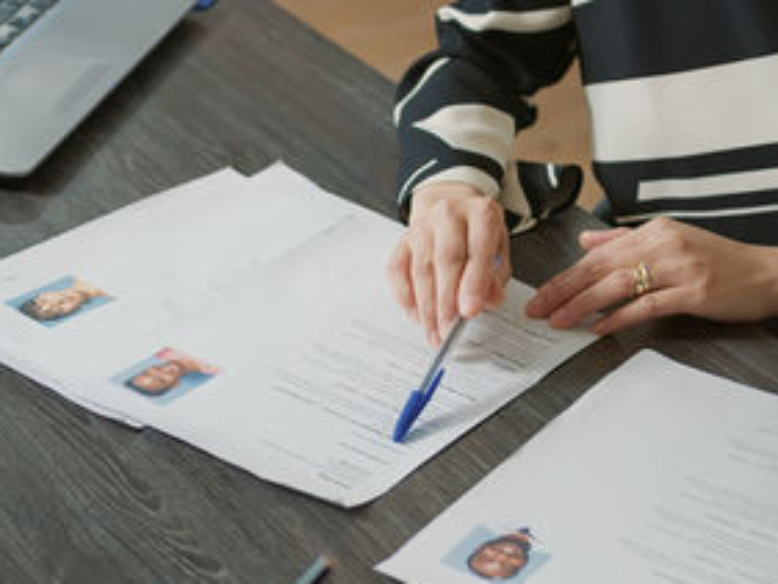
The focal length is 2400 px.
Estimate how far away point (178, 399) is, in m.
1.270
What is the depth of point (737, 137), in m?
1.510
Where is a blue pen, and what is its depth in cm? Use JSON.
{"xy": [427, 386], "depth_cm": 126.9}
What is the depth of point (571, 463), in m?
1.243
